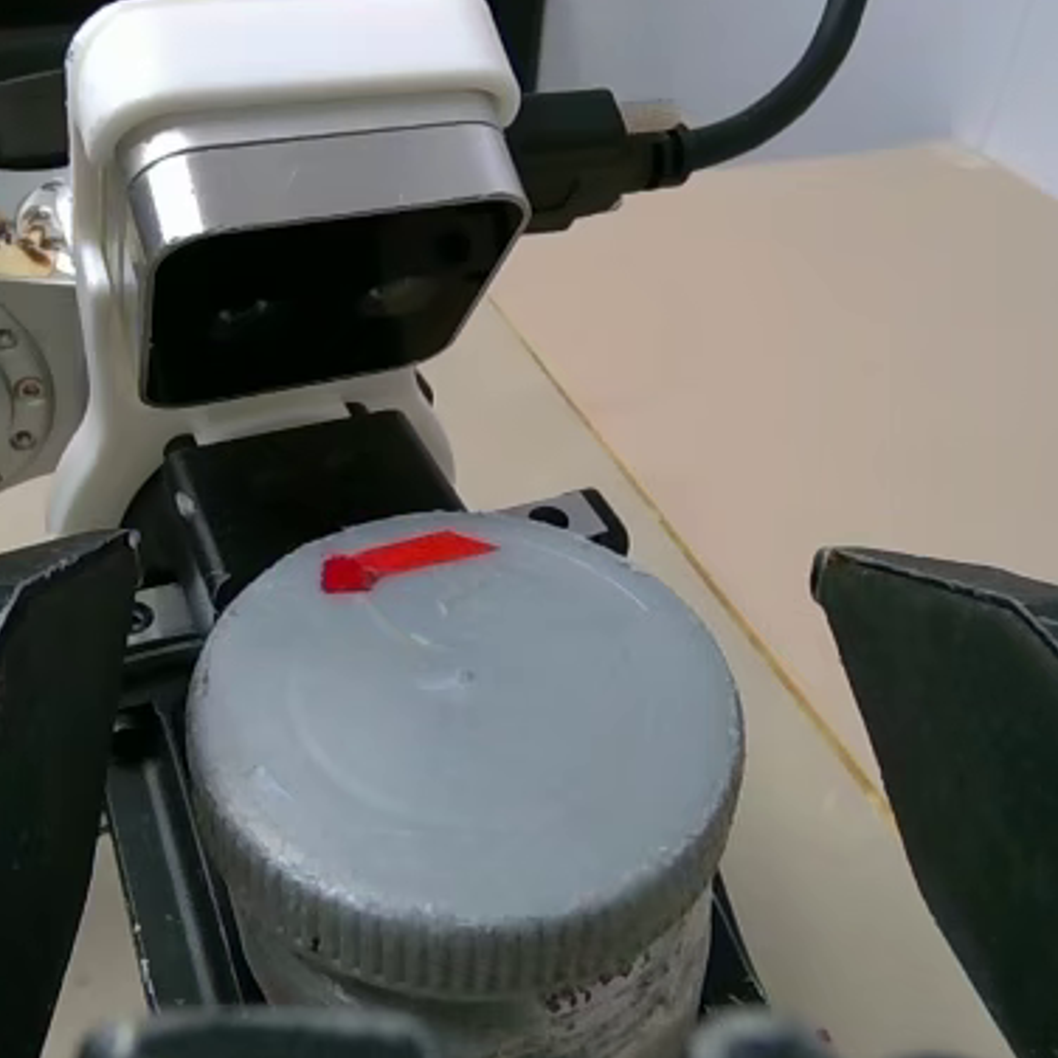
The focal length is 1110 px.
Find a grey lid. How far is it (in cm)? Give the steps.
Pixel: (471, 766)
Endpoints: (192, 755), (741, 755)
Apparent span = 741 - 192 = 549 px
Physical span ~ 4.7 cm
Distance from the camera = focal length * physical span / apparent span = 1110 * 4.7 / 549 = 9.5 cm
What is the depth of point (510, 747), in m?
0.092
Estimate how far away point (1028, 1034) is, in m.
0.074
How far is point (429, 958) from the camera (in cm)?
8.2
